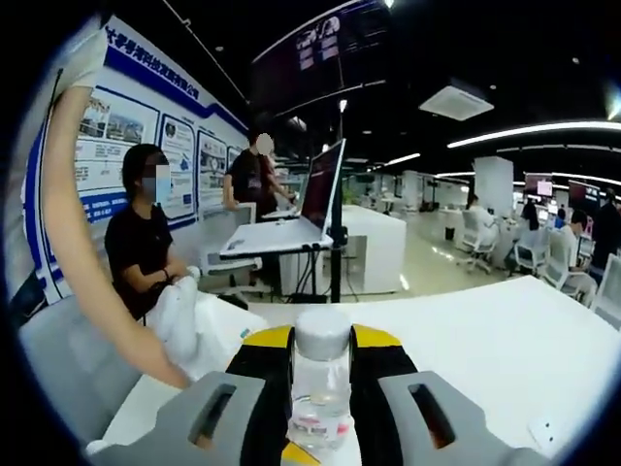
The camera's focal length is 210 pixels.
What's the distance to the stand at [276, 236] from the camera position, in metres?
0.556 metres
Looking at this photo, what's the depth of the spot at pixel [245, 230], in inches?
25.2 inches
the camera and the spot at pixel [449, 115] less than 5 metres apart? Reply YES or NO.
YES
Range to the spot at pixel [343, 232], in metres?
0.639 metres
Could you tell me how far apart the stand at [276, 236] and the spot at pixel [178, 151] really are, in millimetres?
2118 millimetres
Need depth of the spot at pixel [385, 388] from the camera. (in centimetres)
5.2 centimetres
